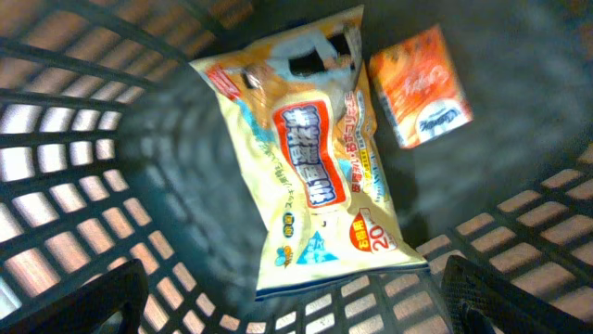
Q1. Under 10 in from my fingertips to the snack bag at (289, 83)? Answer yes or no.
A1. Yes.

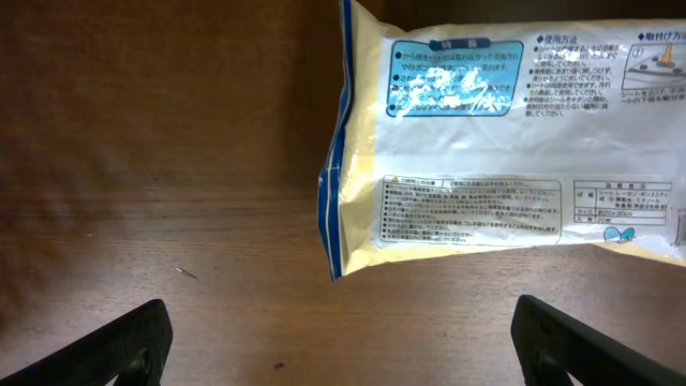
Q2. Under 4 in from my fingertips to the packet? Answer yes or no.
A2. No.

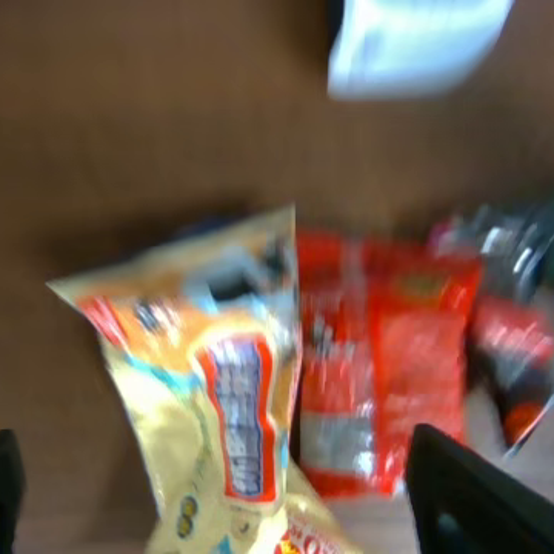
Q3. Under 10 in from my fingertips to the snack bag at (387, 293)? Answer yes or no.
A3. Yes.

